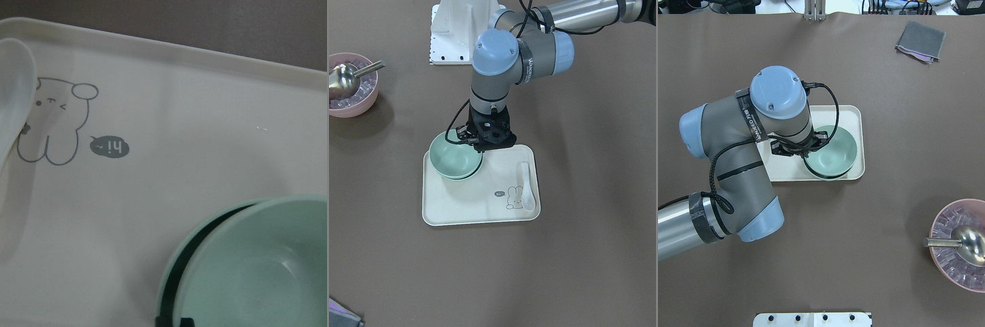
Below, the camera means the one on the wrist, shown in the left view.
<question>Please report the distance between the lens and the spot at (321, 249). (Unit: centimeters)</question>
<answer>Estimated at 20.0 centimeters.</answer>
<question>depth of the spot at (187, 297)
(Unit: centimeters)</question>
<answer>18.5 centimeters.</answer>
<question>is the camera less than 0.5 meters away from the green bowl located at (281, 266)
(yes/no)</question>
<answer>Yes.</answer>
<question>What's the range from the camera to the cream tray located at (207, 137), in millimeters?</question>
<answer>I'd say 241 millimeters.</answer>
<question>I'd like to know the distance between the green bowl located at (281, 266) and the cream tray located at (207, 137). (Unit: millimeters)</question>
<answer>About 102 millimeters.</answer>
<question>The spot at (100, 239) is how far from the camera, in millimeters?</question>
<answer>225 millimeters.</answer>
